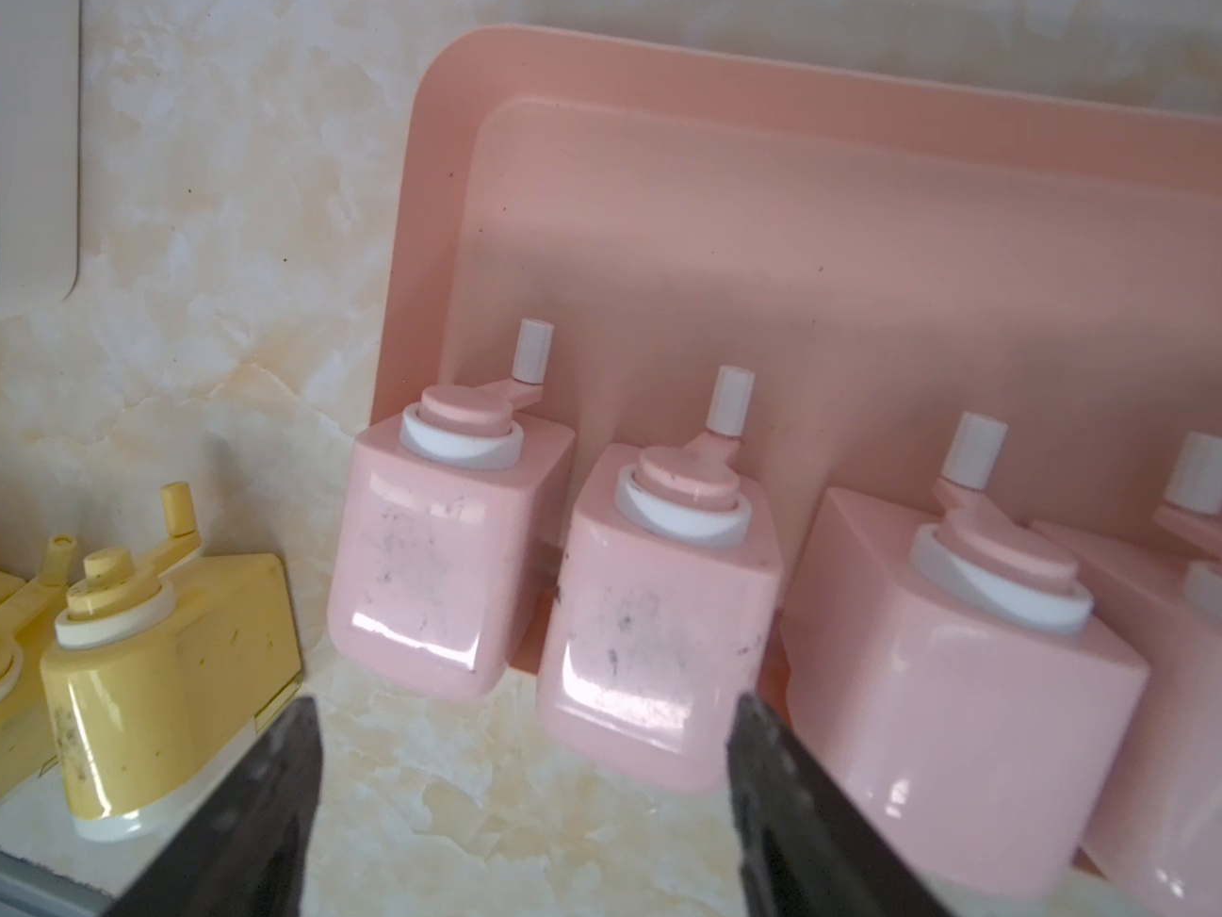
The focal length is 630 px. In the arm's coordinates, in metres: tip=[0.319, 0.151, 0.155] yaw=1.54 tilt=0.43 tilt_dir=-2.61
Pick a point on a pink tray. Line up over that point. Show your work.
Pink tray: pixel (1113, 277)
Going straight down, the gripper lands at: (590, 570)
Offset right in the image ≈ 0.145 m
Offset up in the image ≈ 0.070 m
Image right, in the arm's axes = (cos(yaw), sin(yaw)) = (cos(1.54), sin(1.54)) = (0.031, 1.000)
Image up, in the arm's axes = (-sin(yaw), cos(yaw)) = (-1.000, 0.031)
Move = offset right × image right + offset up × image up = 0.145 × (0.031, 1.000) + 0.070 × (-1.000, 0.031) = (-0.066, 0.147) m
New position = tip + move = (0.319, 0.151) + (-0.066, 0.147) = (0.253, 0.298) m
Length of the move = √((-0.066)² + 0.147²) = 0.161 m
Lined up already (within 0.02 m)? 0.161 ≥ 0.02, so no
